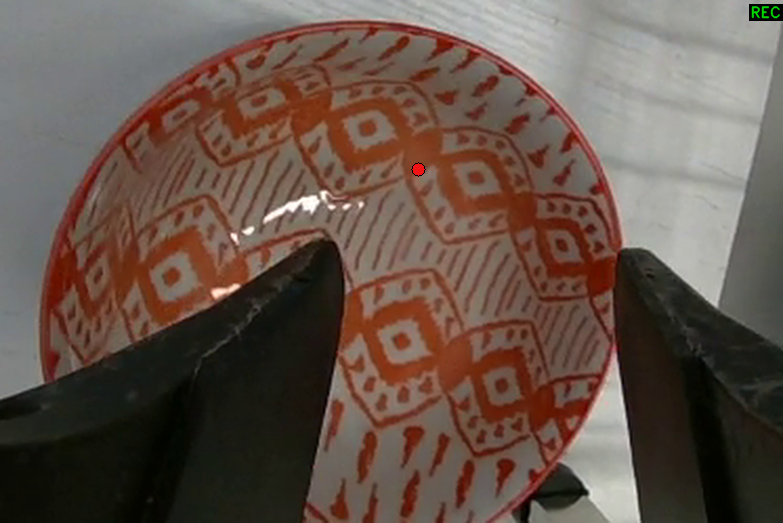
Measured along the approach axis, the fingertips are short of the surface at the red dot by 42 mm.
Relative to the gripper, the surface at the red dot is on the left.
